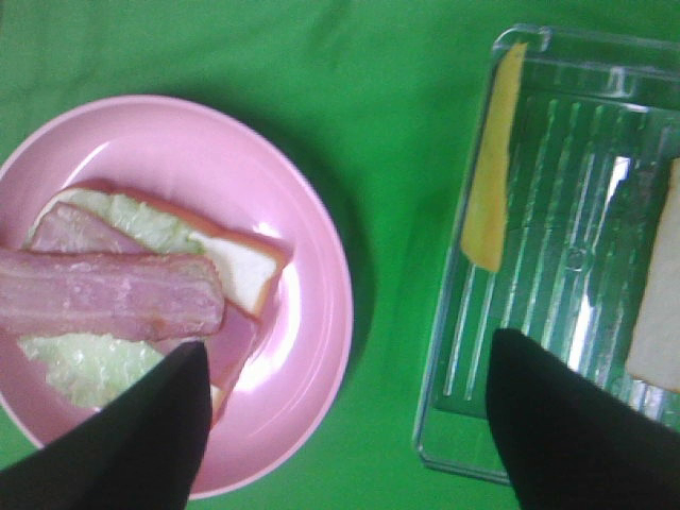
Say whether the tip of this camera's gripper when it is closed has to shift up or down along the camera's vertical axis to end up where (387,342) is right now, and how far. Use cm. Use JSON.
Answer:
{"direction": "down", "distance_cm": 2.8}

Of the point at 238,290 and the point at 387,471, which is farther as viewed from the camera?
the point at 387,471

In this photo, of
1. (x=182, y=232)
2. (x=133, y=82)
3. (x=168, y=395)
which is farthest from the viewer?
(x=133, y=82)

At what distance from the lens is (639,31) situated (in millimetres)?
260

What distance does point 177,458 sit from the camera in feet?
0.323

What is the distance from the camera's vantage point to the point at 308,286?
28.8cm

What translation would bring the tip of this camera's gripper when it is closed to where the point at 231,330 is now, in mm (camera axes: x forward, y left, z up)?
(149, 55, -17)

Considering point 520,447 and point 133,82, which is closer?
point 520,447

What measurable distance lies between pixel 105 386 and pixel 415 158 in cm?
20.4

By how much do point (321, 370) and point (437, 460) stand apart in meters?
0.086

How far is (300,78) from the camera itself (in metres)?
0.282

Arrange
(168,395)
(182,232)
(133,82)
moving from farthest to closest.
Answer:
(133,82), (182,232), (168,395)

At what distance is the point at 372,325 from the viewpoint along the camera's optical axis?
293 millimetres

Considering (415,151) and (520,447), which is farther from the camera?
(415,151)

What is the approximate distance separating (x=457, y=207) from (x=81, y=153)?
20.1 cm

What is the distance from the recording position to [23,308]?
0.279 meters

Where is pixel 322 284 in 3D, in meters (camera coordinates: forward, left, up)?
(0.282, 0.009, -0.026)

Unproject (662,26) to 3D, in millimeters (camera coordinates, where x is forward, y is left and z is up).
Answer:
(258, -155, 101)

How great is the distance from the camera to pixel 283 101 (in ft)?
0.932

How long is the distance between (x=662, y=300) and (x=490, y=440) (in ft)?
0.377

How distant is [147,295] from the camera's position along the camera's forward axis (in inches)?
10.56

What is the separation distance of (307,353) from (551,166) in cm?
16.1

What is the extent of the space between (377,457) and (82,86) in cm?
26.4

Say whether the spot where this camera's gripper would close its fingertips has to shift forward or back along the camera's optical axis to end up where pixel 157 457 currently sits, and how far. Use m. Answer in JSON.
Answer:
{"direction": "back", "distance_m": 0.032}

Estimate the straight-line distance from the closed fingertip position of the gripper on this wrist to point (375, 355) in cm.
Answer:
17.9

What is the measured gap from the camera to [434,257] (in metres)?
0.284

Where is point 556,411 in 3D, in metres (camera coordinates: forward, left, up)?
(0.087, -0.035, -0.029)
